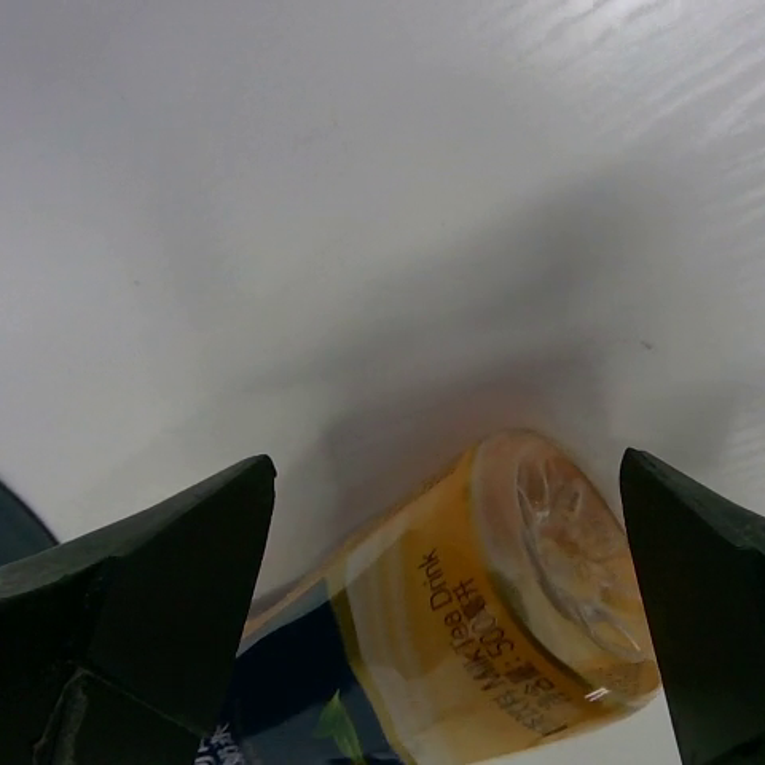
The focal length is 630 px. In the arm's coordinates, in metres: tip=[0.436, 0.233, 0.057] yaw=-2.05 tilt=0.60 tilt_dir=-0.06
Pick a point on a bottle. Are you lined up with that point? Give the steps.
Bottle: at (474, 630)
Going straight down, the gripper lands at: (446, 468)
Gap right in the picture ≈ 0.017 m
Gap up in the picture ≈ -0.013 m
Picture right, in the arm's axes = (cos(yaw), sin(yaw)) = (cos(-2.05), sin(-2.05)) = (-0.461, -0.887)
Picture up, in the arm's axes = (-sin(yaw), cos(yaw)) = (0.887, -0.461)
Move = gap right × picture right + gap up × picture up = 0.017 × (-0.461, -0.887) + (-0.013) × (0.887, -0.461) = (-0.019, -0.009) m
Goal = tip + move = (0.436, 0.233) + (-0.019, -0.009) = (0.417, 0.224) m
Distance to move = √((-0.019)² + (-0.009)²) = 0.021 m
Lined up (within 0.02 m)? 0.021 ≥ 0.02, so no
